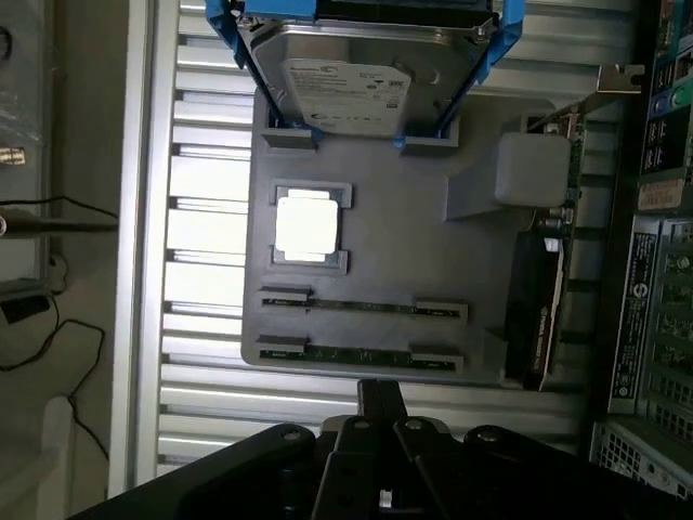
Input: Which is nearer in depth, the processor near (306, 225) or point (122, 108)?
Output: processor near (306, 225)
Input: Which is nearer in depth, point (648, 156) or point (46, 428)?
Output: point (648, 156)
Input: Which is nearer in depth, point (76, 468) or the grey fixture near (390, 249)?
Output: grey fixture near (390, 249)
Input: Which is nearer in depth, point (94, 271) or point (661, 462)?
Output: point (661, 462)
Input: Please estimate how far the processor near (306, 225) lies from the grey fixture near (390, 249). I need it in centimeters. No need to be exact. Just the number.
Output: 6
Input: What's the camera depth reading for point (457, 20), in centimeters? No need to be exact. Just the number.
Output: 16
